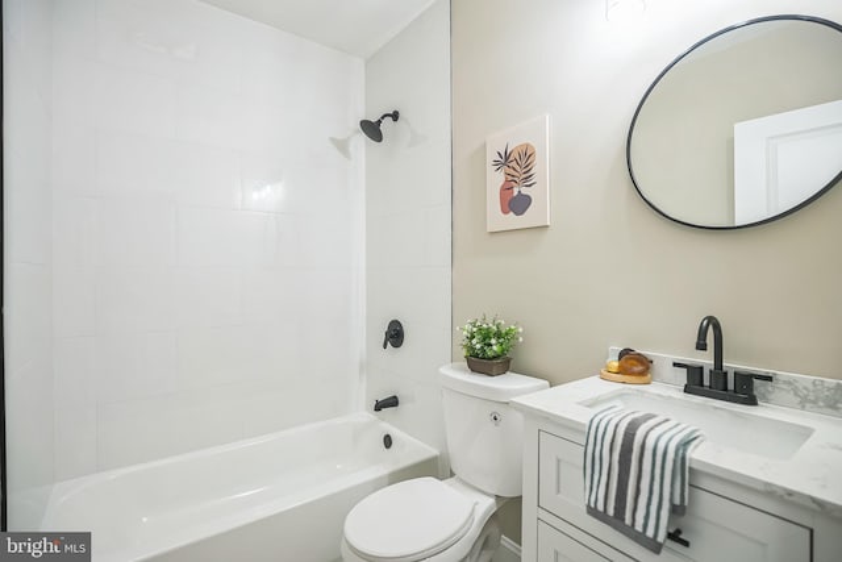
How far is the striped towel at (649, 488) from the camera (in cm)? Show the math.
Edges: (668, 417), (641, 546)
Real size ≈ 26.2 cm
Size in the image = √((668 - 641)² + (546 - 417)²) = 132 px
Focal length ≈ 390 px
Distance from the camera = focal length × real size / size in the image = 390 × 26.2 / 132 = 77.4 cm
